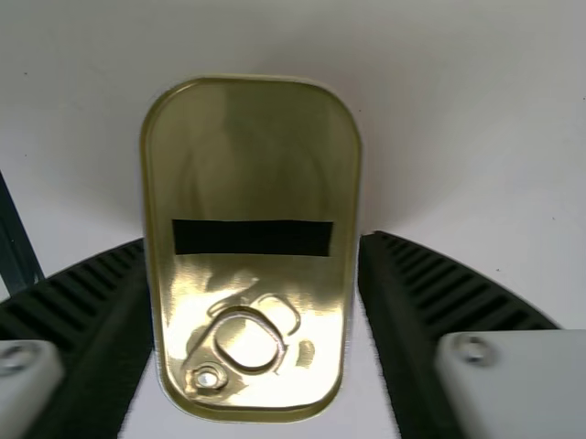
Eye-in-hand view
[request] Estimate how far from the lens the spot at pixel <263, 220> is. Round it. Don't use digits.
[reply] ten centimetres
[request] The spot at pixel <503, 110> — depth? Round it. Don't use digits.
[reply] thirteen centimetres
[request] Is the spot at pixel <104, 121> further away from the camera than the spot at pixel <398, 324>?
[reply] yes
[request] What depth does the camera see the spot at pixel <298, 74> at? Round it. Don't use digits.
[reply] thirteen centimetres
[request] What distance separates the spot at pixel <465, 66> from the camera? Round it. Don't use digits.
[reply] thirteen centimetres
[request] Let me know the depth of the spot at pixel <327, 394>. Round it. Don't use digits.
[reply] eleven centimetres
